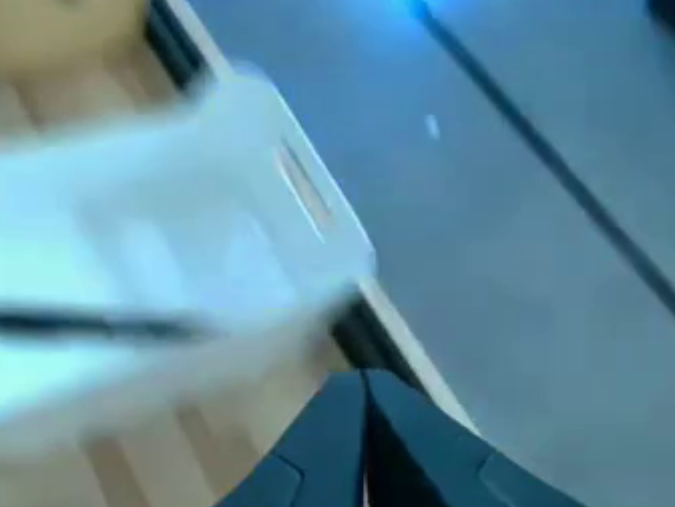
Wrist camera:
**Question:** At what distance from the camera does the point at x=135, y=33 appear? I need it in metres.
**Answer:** 0.430

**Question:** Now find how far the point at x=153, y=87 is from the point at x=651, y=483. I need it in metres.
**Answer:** 1.381

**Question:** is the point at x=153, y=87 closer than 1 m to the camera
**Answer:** yes

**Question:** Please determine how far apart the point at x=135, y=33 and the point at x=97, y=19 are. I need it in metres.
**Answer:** 0.038

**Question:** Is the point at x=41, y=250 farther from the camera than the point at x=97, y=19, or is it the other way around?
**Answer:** point at x=97, y=19

